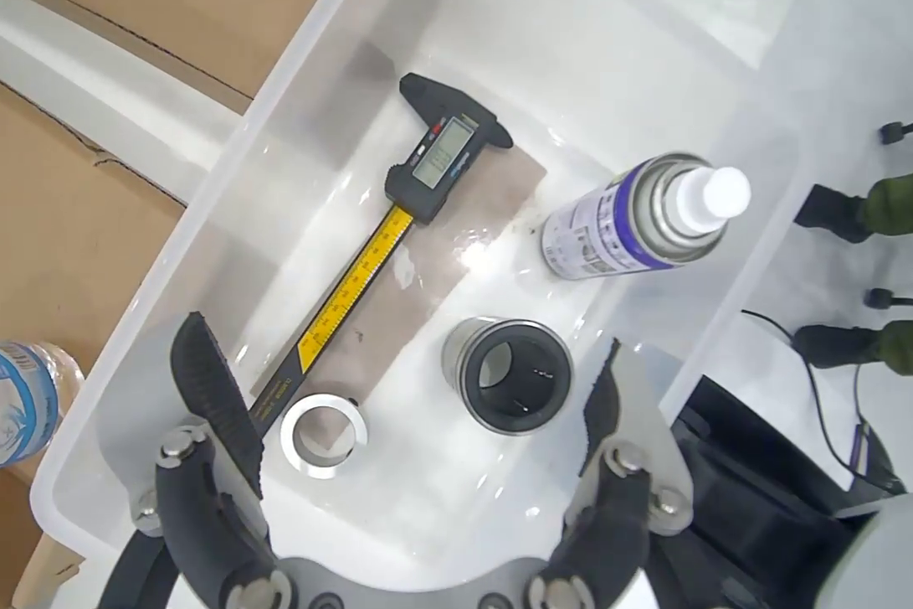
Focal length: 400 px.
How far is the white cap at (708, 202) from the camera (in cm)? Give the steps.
Physical size ≈ 2.3 cm
Opposite edges: (692, 169), (721, 227)
Size in the image = sqrt((721 - 692)^2 + (227 - 169)^2) = 65 px
Distance from the camera = focal length * physical size / size in the image = 400 * 2.3 / 65 = 14.2 cm
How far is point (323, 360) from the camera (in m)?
0.239
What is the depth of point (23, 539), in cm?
20.5
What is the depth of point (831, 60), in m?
0.253
